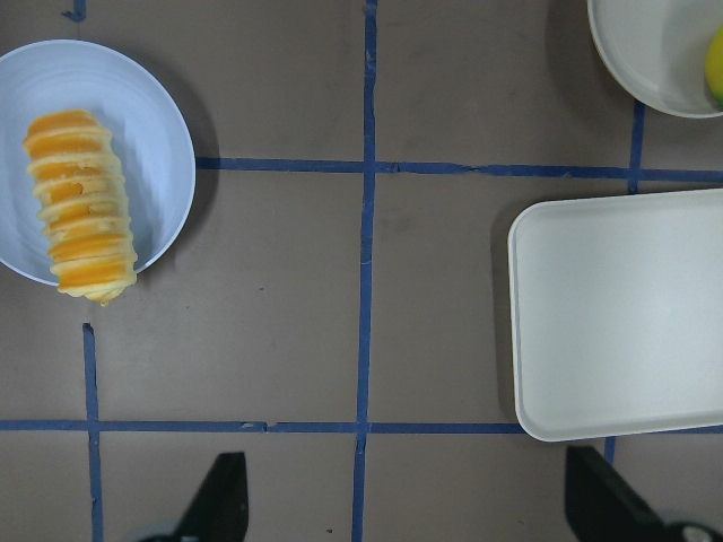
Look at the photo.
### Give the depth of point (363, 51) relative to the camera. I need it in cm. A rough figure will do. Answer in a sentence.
Looking through the camera, point (363, 51) is about 45 centimetres away.

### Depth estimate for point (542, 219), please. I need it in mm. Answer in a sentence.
Seen from the camera, point (542, 219) lies at a depth of 467 millimetres.

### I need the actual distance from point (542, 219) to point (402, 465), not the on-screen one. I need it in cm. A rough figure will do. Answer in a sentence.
Taking depth into account, point (542, 219) and point (402, 465) are 26 centimetres apart.

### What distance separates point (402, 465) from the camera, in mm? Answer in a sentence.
Measured from the camera, point (402, 465) is 493 millimetres away.

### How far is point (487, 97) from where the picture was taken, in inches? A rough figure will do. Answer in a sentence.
Measured from the camera, point (487, 97) is 18 inches away.

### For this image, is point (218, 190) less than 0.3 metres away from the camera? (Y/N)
N

